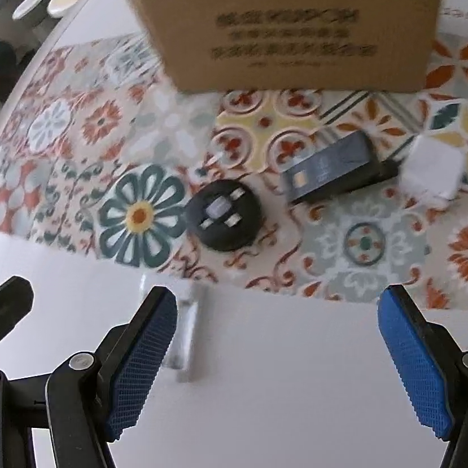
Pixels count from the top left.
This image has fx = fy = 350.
Q: i wonder if the round black adapter at column 224, row 221 is wider than 24 mm
A: yep
Q: i wonder if the black rectangular charger at column 337, row 166 is wider than 20 mm
A: yep
Q: Could you figure out which of the white table at column 329, row 434 and the white battery holder at column 188, row 333 is farther away?
A: the white battery holder
Q: Camera distance of the open cardboard box at column 289, row 0?
A: 210 mm
Q: Checking: how far is the white battery holder at column 188, row 333 from the white cube charger at column 433, row 166?
A: 208 mm
